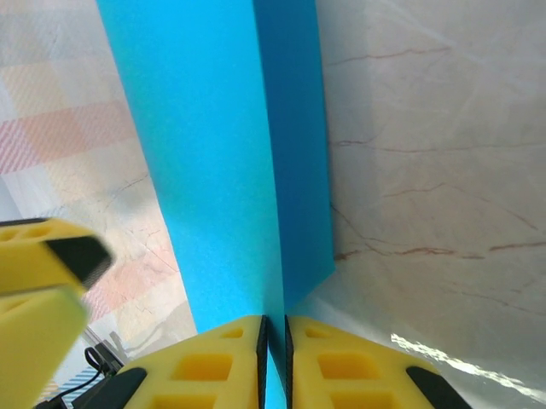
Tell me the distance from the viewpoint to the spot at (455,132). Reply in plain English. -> Around 5.9 centimetres.
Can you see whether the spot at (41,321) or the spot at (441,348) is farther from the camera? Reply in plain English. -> The more distant is the spot at (41,321).
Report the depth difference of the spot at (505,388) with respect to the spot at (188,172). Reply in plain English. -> Just about -3.6 centimetres.
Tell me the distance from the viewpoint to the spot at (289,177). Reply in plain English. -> I'd estimate 7.3 centimetres.
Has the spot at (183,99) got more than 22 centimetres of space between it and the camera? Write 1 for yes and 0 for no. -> 0
